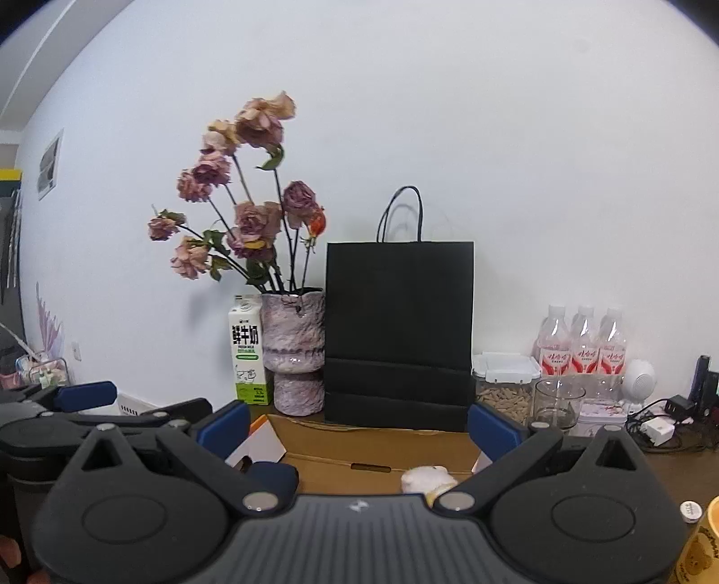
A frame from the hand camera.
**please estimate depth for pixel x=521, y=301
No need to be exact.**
569 millimetres

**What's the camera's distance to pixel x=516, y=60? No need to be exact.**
463 millimetres

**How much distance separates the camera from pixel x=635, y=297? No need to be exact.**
485 millimetres

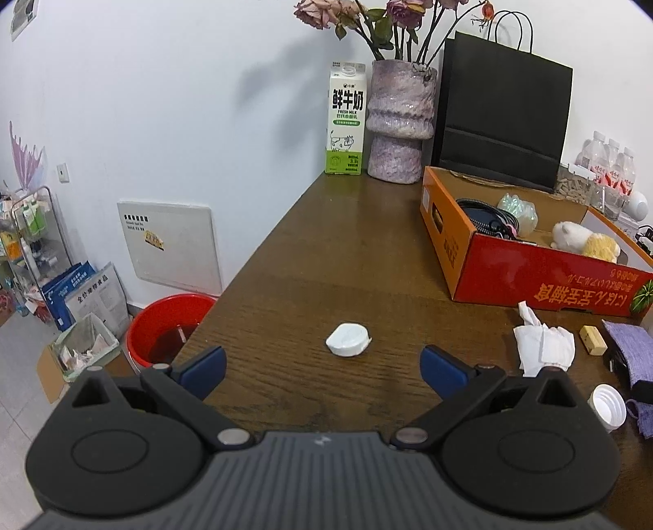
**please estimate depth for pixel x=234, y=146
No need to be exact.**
716 millimetres

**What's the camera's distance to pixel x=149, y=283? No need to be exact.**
1082 millimetres

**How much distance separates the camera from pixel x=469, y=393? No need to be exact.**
76 millimetres

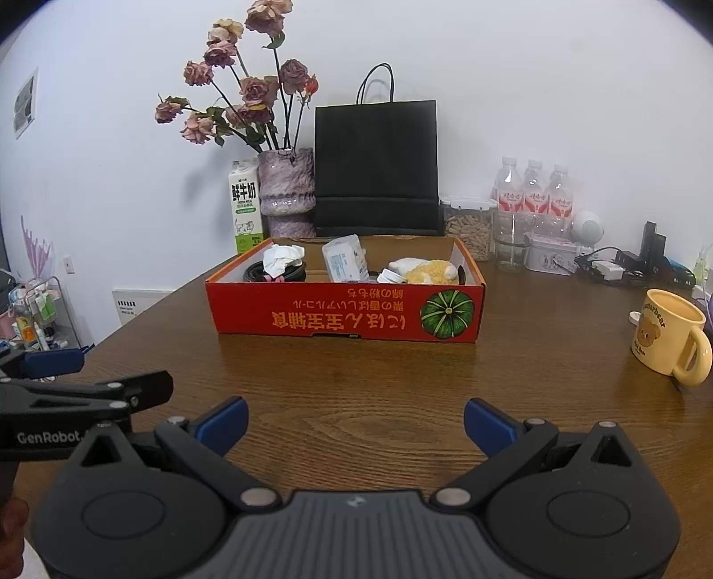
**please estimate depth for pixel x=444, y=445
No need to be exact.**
236 millimetres

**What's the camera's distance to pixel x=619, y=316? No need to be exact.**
404 millimetres

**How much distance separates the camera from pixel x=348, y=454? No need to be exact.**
235 millimetres

